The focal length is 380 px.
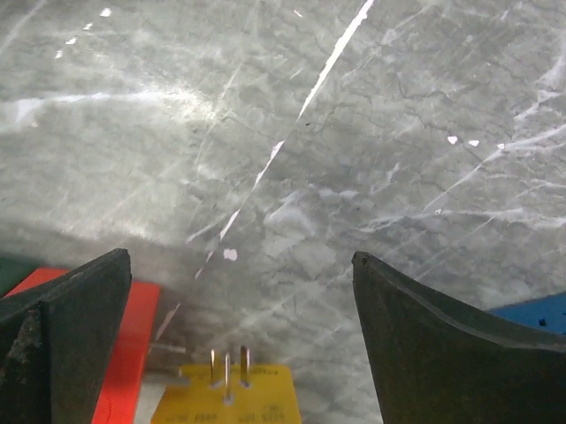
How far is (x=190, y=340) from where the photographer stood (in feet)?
0.654

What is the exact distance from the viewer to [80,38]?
0.171m

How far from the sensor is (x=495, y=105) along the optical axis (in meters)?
0.189

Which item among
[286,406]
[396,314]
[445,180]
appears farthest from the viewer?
[445,180]

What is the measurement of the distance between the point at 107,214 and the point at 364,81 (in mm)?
141

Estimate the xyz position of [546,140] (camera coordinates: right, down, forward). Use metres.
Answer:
(0.127, -0.034, 0.194)

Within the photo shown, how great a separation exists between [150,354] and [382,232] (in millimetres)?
136

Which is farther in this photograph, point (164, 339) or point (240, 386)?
point (164, 339)

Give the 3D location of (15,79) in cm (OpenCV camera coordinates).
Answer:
(-12.7, -6.3, 17.1)

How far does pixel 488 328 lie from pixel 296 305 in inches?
5.07

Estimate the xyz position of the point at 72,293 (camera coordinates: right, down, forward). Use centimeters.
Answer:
(-5.6, 2.2, 9.8)

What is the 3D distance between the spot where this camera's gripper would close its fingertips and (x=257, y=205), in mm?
47

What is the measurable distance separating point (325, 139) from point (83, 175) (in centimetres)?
12.0

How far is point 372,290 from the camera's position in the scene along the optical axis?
12.5 centimetres

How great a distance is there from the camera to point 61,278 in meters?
0.105

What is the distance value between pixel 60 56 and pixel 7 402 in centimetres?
15.7

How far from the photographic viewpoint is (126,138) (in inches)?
7.08

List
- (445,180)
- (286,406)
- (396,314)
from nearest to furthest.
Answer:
1. (396,314)
2. (286,406)
3. (445,180)

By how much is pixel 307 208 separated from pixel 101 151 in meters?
0.105

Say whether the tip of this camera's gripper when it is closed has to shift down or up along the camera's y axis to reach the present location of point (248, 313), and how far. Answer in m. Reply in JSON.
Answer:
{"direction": "down", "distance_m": 0.035}

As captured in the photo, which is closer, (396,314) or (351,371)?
(396,314)

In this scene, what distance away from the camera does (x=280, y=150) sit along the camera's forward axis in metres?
0.186

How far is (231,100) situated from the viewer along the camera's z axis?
180 mm

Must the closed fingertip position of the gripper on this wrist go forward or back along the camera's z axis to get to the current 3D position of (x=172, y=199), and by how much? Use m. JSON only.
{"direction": "forward", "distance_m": 0.038}

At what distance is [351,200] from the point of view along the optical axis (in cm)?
19.2

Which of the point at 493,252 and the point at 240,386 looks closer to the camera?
the point at 240,386

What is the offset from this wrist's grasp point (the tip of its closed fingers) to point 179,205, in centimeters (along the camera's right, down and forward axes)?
(-3.5, -2.1, 3.9)
